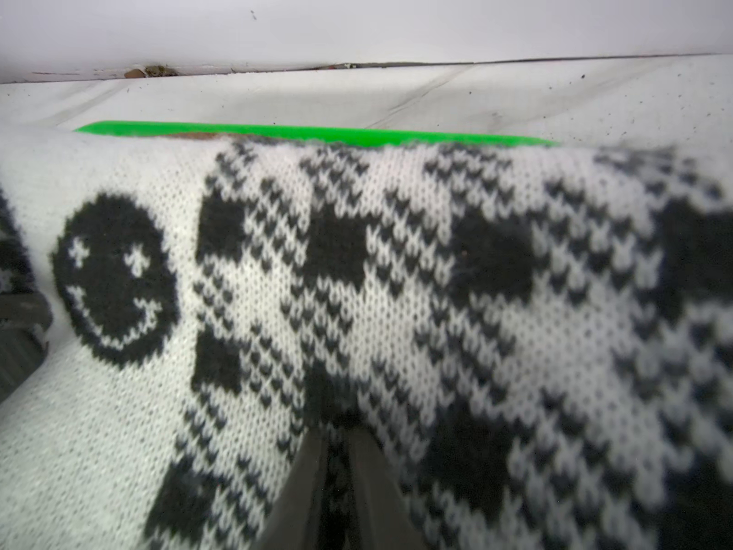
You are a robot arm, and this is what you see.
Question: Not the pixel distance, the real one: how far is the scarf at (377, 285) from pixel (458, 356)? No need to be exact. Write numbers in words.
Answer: Three centimetres.

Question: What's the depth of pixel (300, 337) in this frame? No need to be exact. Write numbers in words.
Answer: Ten centimetres.

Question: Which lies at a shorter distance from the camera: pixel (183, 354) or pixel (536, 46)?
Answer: Pixel (183, 354).

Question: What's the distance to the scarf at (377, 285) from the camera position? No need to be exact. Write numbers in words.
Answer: Nine centimetres.

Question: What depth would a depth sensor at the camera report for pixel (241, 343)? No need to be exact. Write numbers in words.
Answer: Ten centimetres.

